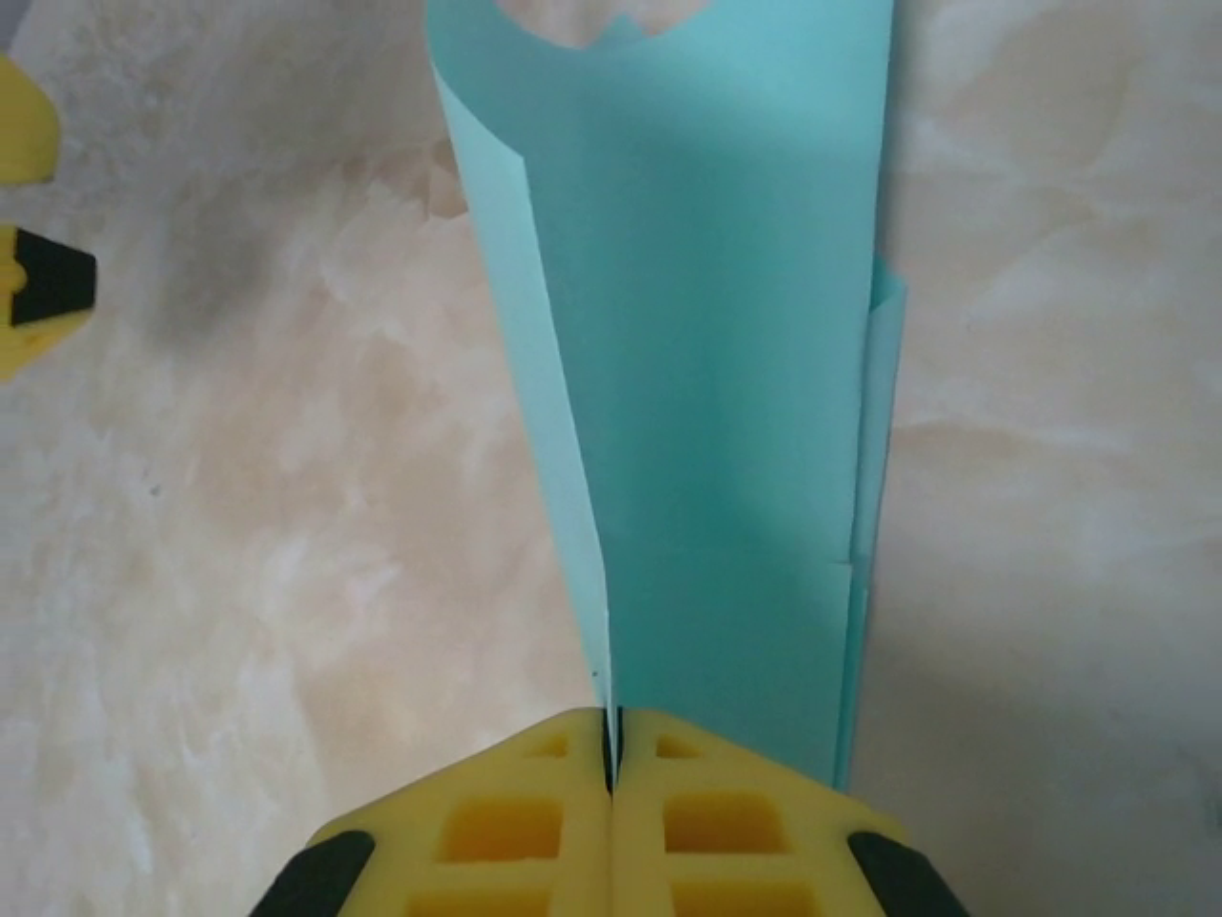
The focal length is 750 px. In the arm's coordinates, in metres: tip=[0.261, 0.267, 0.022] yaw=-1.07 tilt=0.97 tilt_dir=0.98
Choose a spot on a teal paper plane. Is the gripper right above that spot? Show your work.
Teal paper plane: at (718, 384)
Spot straight below the gripper: (667, 751)
Error right in the image ~ 0.011 m
Error up in the image ~ 0.052 m
Image right, in the arm's axes = (cos(yaw), sin(yaw)) = (cos(-1.07), sin(-1.07)) = (0.480, -0.877)
Image up, in the arm's axes = (-sin(yaw), cos(yaw)) = (0.877, 0.480)
Move = error right * image right + error up * image up = 0.011 * (0.480, -0.877) + 0.052 * (0.877, 0.480) = (0.051, 0.015) m
New position = tip + move = (0.261, 0.267) + (0.051, 0.015) = (0.312, 0.282) m
Distance to move = sqrt(0.051**2 + 0.015**2) = 0.053 m
Lined up (within 0.02 m)? 0.053 >= 0.02, so no
